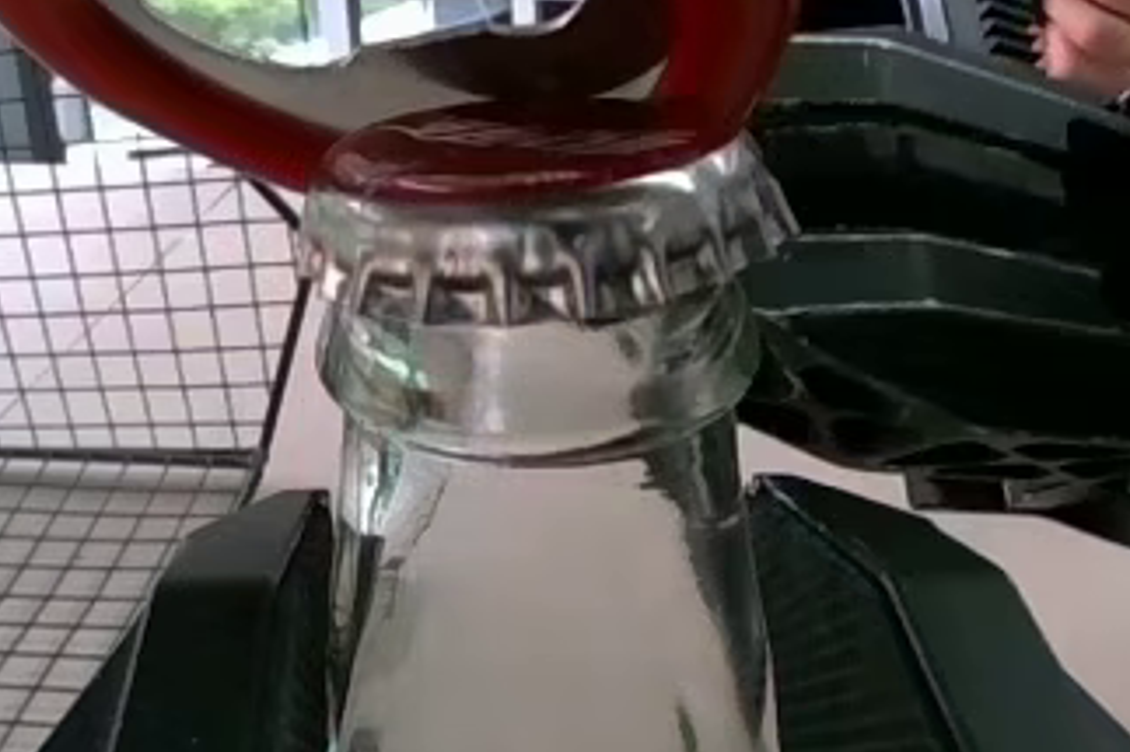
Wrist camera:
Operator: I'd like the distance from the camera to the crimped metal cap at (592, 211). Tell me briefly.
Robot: The camera is separated from the crimped metal cap at (592, 211) by 8 centimetres.
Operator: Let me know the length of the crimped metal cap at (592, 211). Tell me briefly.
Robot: The actual length of the crimped metal cap at (592, 211) is close to 3 centimetres.
